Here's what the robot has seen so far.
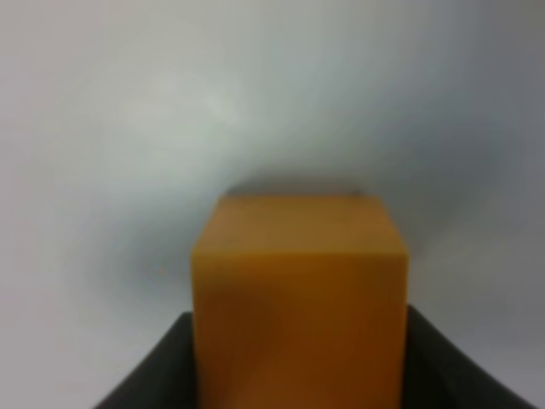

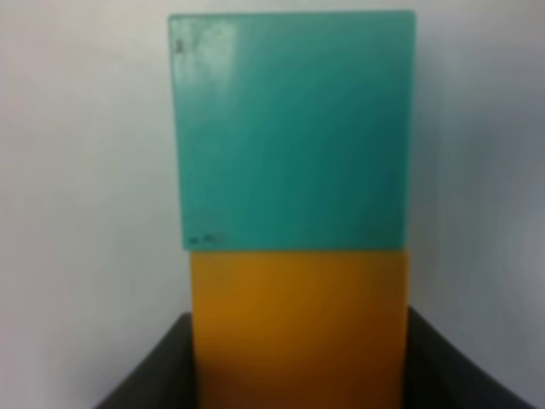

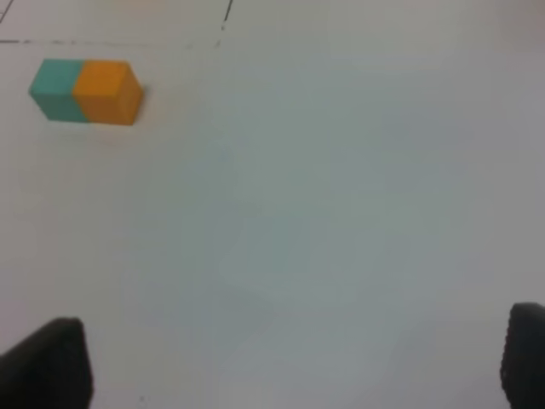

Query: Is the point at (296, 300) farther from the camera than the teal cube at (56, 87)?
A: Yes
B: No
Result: B: No
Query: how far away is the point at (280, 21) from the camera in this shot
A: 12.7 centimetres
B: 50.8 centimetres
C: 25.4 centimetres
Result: B: 50.8 centimetres
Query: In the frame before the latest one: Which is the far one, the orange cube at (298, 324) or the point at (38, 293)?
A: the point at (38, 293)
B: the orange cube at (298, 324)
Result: A: the point at (38, 293)
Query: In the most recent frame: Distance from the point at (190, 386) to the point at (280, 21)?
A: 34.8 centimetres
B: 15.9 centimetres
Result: A: 34.8 centimetres
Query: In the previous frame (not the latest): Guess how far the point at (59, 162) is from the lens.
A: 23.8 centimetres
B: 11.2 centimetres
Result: B: 11.2 centimetres
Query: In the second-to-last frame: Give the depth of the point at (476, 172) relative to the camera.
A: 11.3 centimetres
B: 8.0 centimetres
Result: A: 11.3 centimetres
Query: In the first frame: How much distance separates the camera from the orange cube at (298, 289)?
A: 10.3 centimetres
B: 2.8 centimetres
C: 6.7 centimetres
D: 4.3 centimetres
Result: A: 10.3 centimetres
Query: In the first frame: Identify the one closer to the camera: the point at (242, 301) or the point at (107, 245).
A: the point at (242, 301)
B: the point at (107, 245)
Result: A: the point at (242, 301)
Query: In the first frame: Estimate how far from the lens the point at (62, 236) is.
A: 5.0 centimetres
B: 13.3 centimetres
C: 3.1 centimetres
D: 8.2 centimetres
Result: B: 13.3 centimetres
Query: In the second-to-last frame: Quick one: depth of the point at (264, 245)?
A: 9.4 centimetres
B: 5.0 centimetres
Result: A: 9.4 centimetres
